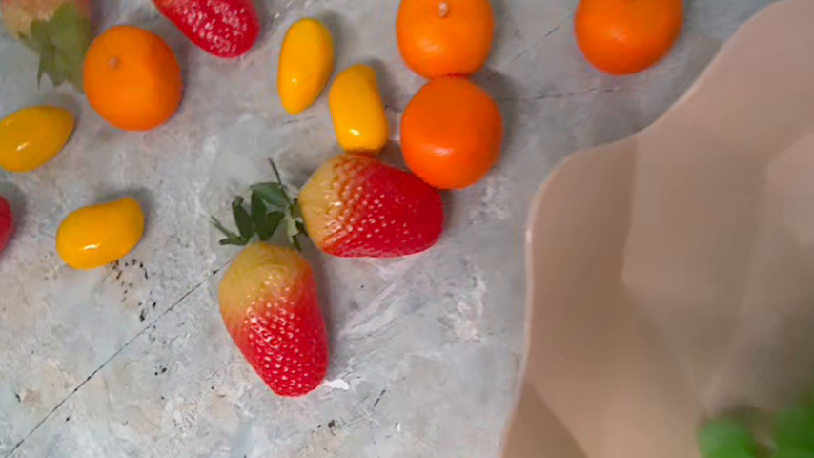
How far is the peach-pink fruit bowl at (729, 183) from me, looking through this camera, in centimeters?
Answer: 24.4 cm, roughly.
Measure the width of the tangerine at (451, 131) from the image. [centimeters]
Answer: Maybe 4.1 cm.
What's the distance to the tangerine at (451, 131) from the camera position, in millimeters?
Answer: Close to 258 mm.
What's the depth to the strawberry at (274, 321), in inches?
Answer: 10.1 in.
